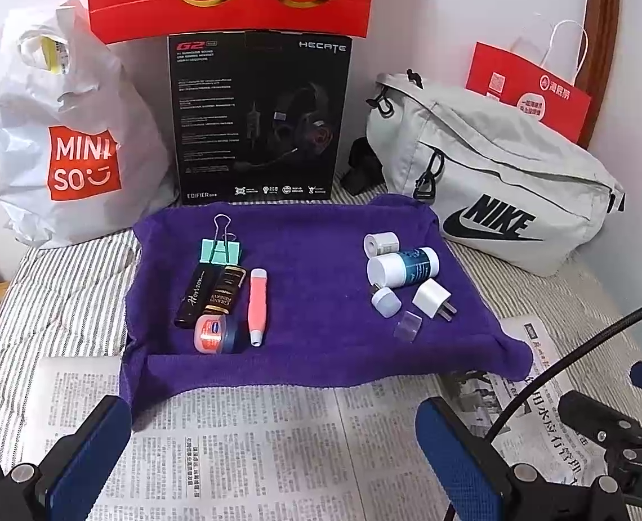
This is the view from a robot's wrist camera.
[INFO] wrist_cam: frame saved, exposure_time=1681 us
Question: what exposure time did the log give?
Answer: 1681 us

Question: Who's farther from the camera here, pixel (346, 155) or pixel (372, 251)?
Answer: pixel (346, 155)

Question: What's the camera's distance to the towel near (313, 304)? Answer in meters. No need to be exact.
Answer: around 0.33 metres

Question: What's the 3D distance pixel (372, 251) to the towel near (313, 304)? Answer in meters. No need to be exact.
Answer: around 0.11 metres

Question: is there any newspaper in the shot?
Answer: Yes, newspaper sheets are spread out at the front.

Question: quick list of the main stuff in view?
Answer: Purple cloth, newspaper, small bottles, binder clip, plug adapter, headset box, bags, cable.

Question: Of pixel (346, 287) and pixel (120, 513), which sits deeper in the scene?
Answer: pixel (346, 287)

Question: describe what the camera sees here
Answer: Two groups of small items sit on a purple cloth over newspaper, with shopping bags, a black headset box and a sports bag behind them and gripper jaws at the bottom edge.

